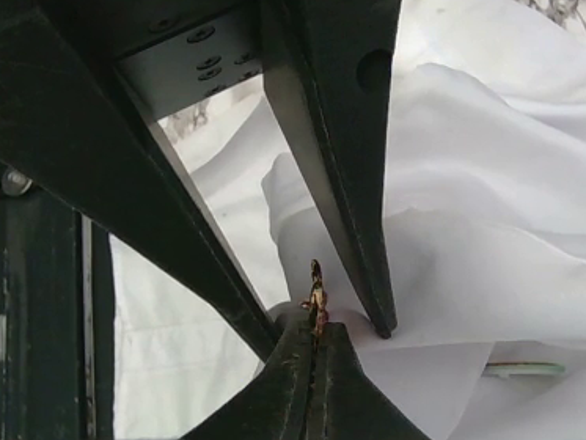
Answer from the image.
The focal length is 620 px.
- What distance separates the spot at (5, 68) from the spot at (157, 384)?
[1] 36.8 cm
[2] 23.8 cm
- 1
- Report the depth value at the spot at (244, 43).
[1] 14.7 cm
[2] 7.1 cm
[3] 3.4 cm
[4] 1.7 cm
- 1
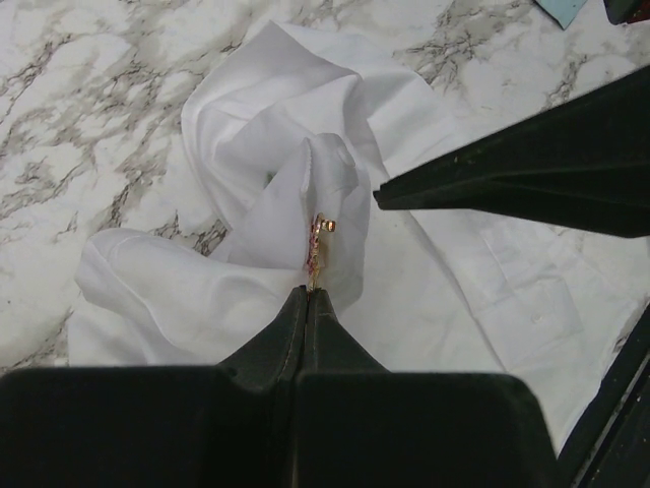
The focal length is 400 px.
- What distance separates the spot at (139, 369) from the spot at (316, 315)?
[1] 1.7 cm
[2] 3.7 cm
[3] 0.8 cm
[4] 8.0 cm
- 4
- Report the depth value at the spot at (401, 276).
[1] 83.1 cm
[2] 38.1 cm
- 2
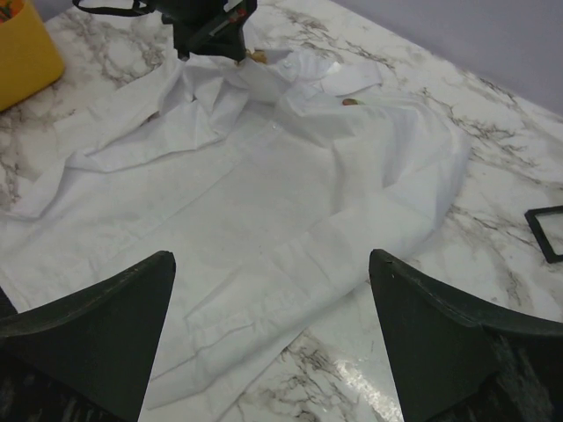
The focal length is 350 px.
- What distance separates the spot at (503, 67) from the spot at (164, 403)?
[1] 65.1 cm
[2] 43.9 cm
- 1
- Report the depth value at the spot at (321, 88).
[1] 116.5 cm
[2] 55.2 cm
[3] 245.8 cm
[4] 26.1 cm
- 2
